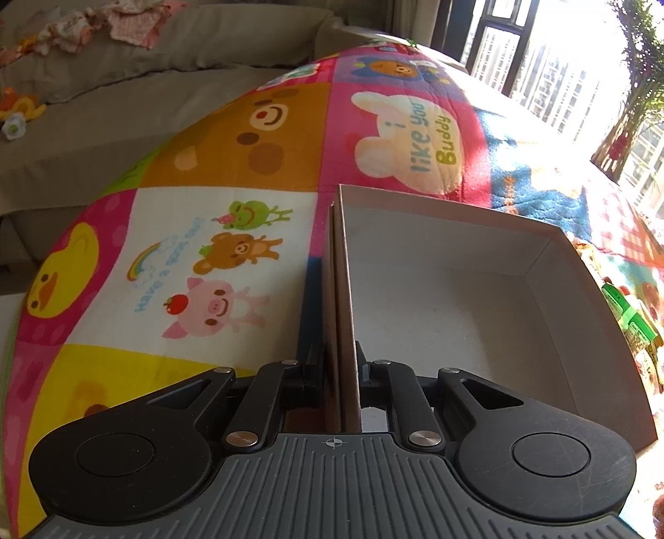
distance from camera to the spot at (547, 304) - 20.7 centimetres
lens-to-bright patchwork play mat at (233, 257) distance - 23.2 centimetres
the grey sofa at (124, 83) range from camera - 77.1 centimetres
the open white cardboard box at (456, 298) or the spot at (246, 366) in front - The spot at (246, 366)
the spot at (228, 327)/the spot at (142, 162) farther from lens - The spot at (142, 162)
